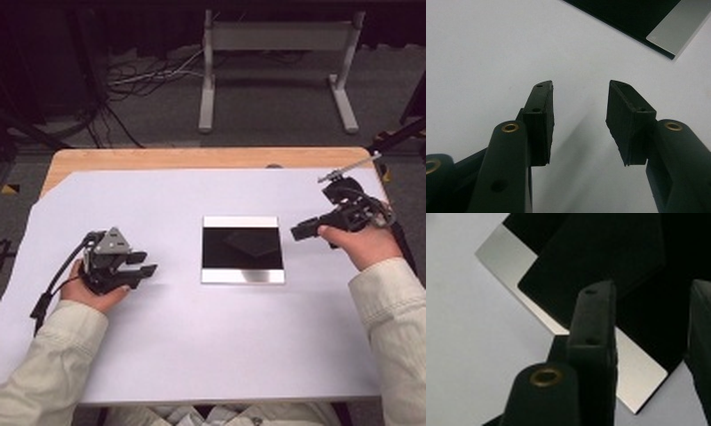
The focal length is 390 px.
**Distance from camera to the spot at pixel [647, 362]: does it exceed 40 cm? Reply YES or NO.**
NO

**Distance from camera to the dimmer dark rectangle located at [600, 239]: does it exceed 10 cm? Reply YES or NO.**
YES

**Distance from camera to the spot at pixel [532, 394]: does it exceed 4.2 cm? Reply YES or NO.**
YES

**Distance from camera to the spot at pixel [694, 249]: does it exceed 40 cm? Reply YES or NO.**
NO

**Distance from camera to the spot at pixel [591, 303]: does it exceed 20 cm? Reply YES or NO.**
NO

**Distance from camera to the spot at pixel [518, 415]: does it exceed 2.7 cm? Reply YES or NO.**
YES

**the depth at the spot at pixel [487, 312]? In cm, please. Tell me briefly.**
Seen from the camera, the spot at pixel [487, 312] lies at a depth of 27.0 cm.

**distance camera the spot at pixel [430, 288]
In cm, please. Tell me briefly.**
The estimated depth of the spot at pixel [430, 288] from the camera is 29.6 cm.

